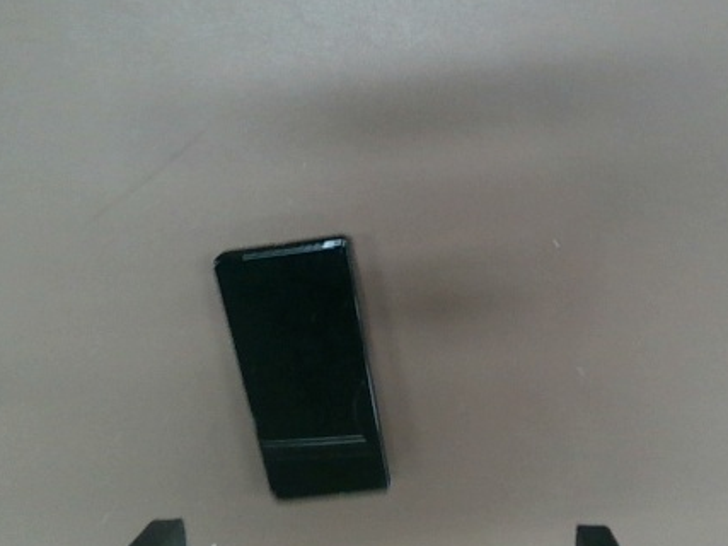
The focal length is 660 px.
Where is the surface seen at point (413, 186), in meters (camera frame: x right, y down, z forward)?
(0.026, -0.044, 0.338)

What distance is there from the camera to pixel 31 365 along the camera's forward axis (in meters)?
0.383

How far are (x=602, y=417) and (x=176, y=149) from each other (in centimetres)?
27.9

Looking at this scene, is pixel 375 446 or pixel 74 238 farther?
pixel 375 446

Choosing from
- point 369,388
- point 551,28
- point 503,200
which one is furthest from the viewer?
point 369,388

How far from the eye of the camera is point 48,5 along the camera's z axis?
0.318m

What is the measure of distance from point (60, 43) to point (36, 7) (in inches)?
0.67

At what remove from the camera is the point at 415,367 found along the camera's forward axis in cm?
37.4

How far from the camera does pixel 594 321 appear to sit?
0.359m

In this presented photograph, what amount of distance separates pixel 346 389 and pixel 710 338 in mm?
210

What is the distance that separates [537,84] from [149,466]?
31.0 cm

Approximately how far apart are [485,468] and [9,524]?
0.971ft

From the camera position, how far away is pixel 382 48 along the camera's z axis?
0.317 m

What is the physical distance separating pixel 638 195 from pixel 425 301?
126 millimetres

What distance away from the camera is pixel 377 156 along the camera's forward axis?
13.14 inches

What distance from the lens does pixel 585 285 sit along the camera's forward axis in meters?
0.352

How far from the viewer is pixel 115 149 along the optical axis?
1.113 ft

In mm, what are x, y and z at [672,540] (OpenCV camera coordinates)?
(203, 176, 409)

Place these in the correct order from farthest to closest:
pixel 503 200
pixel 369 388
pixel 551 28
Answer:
pixel 369 388 → pixel 503 200 → pixel 551 28

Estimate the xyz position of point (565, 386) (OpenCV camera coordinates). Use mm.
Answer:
(117, 66, 373)

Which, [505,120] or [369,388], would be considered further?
[369,388]

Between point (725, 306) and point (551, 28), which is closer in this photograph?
point (551, 28)

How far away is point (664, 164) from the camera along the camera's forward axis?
0.327 metres
